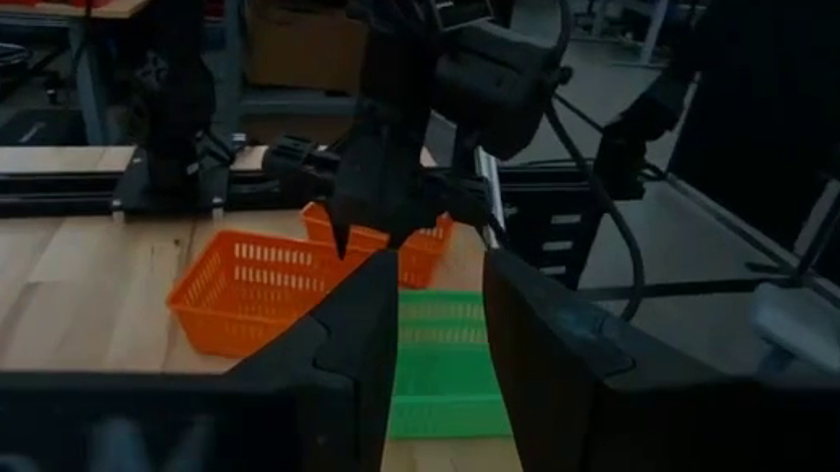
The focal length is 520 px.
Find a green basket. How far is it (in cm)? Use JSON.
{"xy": [449, 406], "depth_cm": 37.3}
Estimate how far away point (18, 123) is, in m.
2.778
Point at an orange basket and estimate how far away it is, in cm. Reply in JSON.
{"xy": [259, 278], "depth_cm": 53.1}
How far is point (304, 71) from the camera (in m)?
2.562
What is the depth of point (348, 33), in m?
2.511
